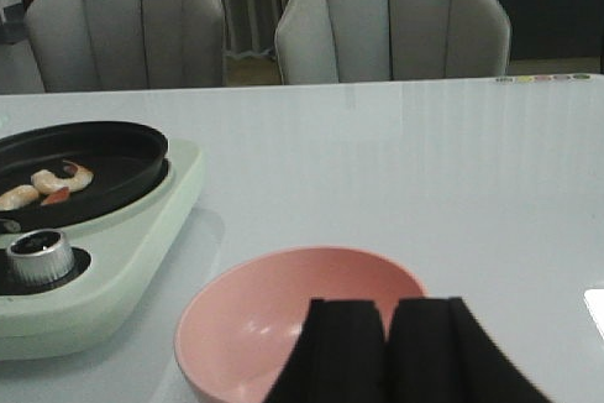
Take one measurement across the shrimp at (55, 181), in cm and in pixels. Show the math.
Real span ~ 4.2 cm
Opposite edges: (37, 188), (89, 169)
Span in the image = sqrt((89 - 37)**2 + (188 - 169)**2) = 55 px
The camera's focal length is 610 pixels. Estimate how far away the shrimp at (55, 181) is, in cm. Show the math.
Distance = focal length * real span / span in the image = 610 * 4.2 / 55 = 46.6 cm
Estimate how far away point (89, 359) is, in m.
0.387
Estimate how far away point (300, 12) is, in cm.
121.1
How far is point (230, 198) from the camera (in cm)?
58.5
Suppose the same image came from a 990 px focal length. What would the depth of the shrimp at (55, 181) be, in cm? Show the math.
Distance = focal length * real span / span in the image = 990 * 4.2 / 55 = 75.6 cm
